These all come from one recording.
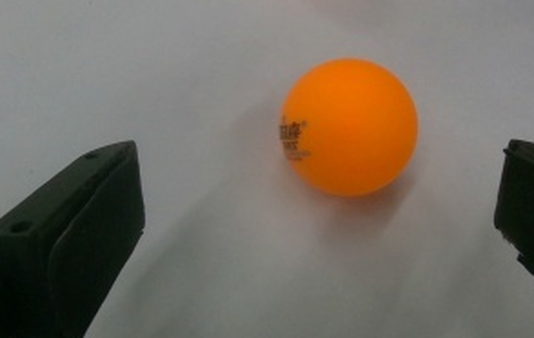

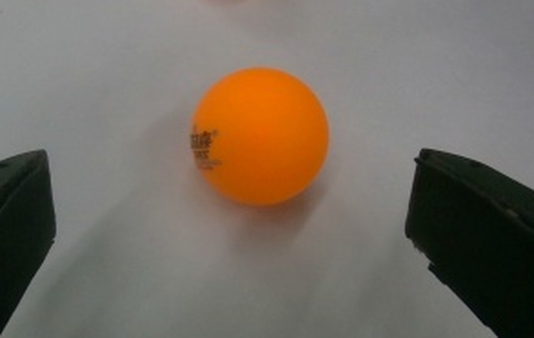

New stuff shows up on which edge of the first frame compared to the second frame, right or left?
left
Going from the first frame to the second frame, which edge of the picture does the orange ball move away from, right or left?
right
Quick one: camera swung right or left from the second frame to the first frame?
left
